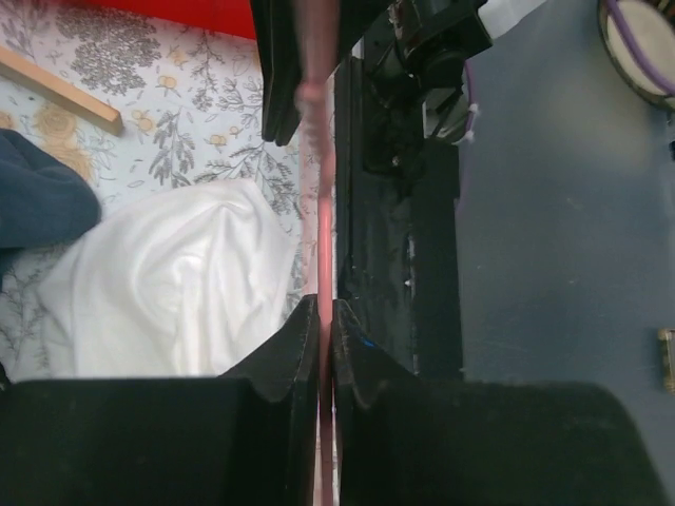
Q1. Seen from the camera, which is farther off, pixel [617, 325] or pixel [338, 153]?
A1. pixel [617, 325]

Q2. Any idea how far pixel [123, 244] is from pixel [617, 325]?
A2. approx. 543 millimeters

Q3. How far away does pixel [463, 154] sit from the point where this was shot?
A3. approx. 467 millimeters

